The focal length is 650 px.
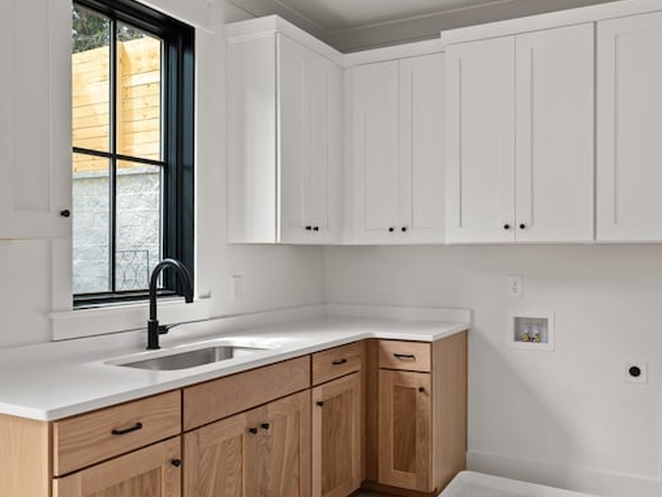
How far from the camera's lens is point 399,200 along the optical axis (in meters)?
3.44

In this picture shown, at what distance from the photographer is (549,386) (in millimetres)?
3307

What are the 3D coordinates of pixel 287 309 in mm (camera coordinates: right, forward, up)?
(-241, 3601, -339)

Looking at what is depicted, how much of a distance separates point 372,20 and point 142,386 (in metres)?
2.63

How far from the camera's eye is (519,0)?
340cm

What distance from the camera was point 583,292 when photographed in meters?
3.22

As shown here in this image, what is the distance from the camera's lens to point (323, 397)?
110 inches

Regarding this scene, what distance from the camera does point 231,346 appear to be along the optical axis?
2832 millimetres

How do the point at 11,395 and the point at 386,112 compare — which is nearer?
the point at 11,395

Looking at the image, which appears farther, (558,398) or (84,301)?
(558,398)

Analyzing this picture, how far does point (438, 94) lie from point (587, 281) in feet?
3.95

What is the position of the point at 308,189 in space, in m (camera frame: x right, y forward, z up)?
(-0.11, 3.27, 0.29)

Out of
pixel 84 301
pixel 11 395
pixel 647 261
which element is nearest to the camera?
pixel 11 395

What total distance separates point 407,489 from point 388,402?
434mm

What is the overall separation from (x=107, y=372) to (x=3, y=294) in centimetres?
46

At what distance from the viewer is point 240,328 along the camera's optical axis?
127 inches

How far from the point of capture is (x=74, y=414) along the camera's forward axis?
1.69m

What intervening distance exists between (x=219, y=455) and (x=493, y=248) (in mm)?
1904

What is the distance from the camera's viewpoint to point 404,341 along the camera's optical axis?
10.1ft

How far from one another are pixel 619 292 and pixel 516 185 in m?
0.75

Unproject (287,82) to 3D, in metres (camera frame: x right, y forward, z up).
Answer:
(-0.21, 3.11, 0.79)

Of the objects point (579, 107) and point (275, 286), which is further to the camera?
point (275, 286)

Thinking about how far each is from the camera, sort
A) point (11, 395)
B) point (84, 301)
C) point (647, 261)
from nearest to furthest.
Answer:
point (11, 395) < point (84, 301) < point (647, 261)
